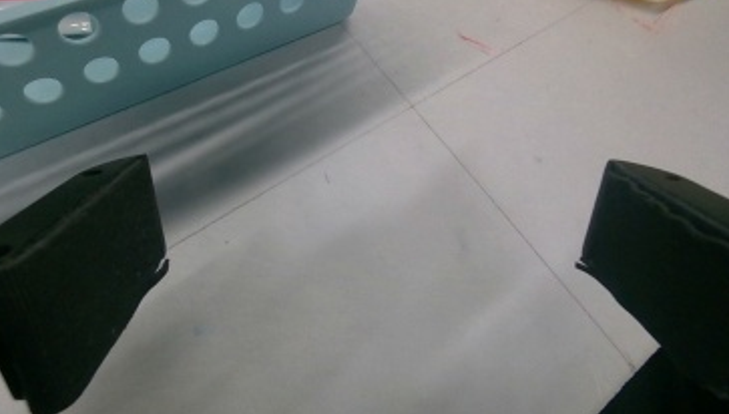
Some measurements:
Which has the larger distance to the camera, point [535, 310] or point [703, 165]?
point [703, 165]
Which has the larger distance to the camera, point [569, 320] or point [125, 392]?
point [569, 320]
Which has the larger distance to the camera, point [719, 11] or point [480, 199]?
point [719, 11]
